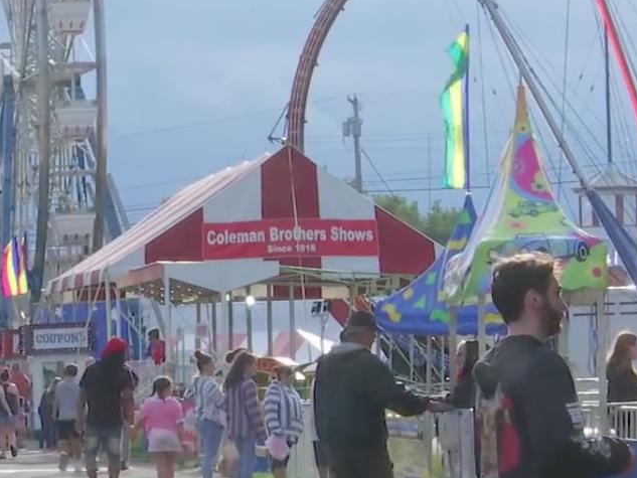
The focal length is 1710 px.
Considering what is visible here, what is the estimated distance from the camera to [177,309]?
112ft

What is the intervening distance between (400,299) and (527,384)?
16230mm

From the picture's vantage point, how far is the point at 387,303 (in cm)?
2144

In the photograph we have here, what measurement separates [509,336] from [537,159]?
10.7 metres

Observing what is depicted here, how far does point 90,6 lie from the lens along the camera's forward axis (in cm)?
4028

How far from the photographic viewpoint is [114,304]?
33.6 meters

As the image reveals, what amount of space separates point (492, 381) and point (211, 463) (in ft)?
40.7

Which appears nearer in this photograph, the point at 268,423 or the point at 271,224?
the point at 268,423

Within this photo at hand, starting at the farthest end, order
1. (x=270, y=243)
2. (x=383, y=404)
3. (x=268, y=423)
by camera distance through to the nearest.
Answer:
(x=270, y=243) → (x=268, y=423) → (x=383, y=404)

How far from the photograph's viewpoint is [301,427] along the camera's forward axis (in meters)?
17.7

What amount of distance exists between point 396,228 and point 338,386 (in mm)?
14026

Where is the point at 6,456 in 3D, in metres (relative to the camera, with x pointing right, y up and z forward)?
(-4.86, -3.39, 26.59)

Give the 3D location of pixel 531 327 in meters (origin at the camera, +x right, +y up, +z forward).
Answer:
(0.66, -0.27, 5.27)

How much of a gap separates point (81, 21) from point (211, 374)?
2329 cm

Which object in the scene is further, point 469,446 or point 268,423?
point 268,423

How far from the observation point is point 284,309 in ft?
137

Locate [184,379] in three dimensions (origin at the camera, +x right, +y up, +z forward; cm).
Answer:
(-233, -245, 2971)

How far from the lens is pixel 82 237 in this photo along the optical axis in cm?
4581

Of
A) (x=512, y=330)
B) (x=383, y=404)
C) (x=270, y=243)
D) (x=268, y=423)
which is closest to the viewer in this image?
(x=512, y=330)

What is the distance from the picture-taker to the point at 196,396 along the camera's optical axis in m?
18.5

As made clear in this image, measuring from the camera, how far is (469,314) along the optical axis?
23.4 m

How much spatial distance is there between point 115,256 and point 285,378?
20.8 feet

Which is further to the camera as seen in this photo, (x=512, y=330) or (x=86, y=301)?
(x=86, y=301)
